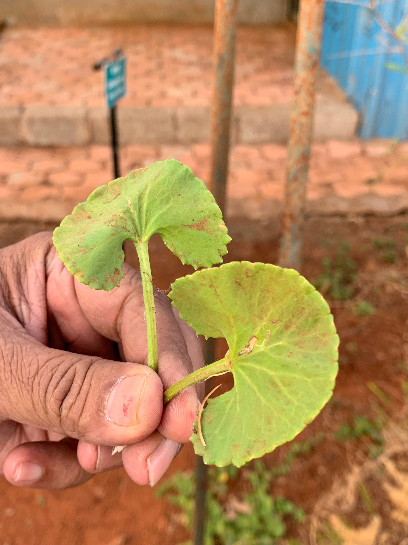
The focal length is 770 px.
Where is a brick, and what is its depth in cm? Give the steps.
Position in the image: (55, 126)
Opposite edges: (22, 124), (87, 127)
Apparent size = √((87 − 22)² + (127 − 124)²) = 65 px
True size ≈ 30.9 cm
Depth = focal length × true size ÷ apparent size = 770 × 30.9 ÷ 65 = 366.0 cm
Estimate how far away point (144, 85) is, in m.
4.057
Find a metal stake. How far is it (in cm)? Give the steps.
Position in the image: (114, 141)
Opposite edges: (113, 107), (115, 179)
Apparent size = √((115 − 113)² + (179 − 107)²) = 72 px
True size ≈ 20.6 cm
Depth = focal length × true size ÷ apparent size = 770 × 20.6 ÷ 72 = 220.3 cm
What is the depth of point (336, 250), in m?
2.780
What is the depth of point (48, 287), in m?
1.314
